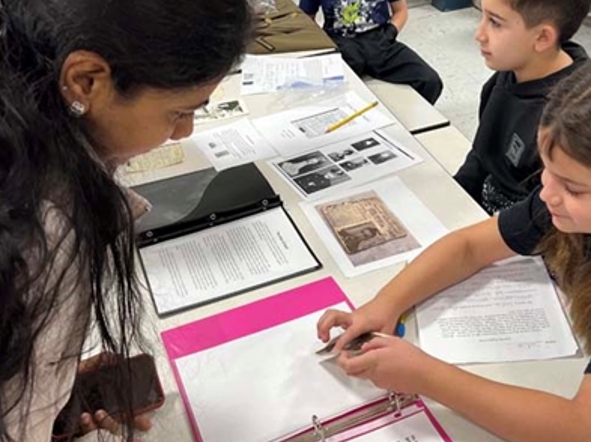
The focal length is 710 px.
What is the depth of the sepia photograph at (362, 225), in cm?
118.8
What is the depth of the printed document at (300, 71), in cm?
178.6
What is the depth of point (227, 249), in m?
1.186
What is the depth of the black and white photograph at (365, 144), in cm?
143.9
